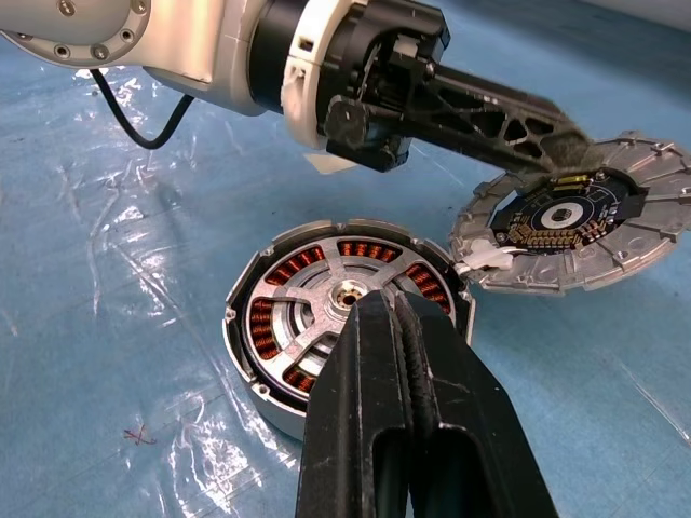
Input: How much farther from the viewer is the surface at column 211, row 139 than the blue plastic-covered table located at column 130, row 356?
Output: Roughly 11.1 cm
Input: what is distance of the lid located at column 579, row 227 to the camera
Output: Roughly 15.6 cm
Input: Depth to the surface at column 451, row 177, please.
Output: Roughly 26.0 cm
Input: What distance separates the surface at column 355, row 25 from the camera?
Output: Roughly 14.2 cm
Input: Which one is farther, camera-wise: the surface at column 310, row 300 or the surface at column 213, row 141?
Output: The surface at column 213, row 141
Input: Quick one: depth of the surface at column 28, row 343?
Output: Roughly 18.4 cm
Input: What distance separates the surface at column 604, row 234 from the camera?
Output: Roughly 14.7 cm
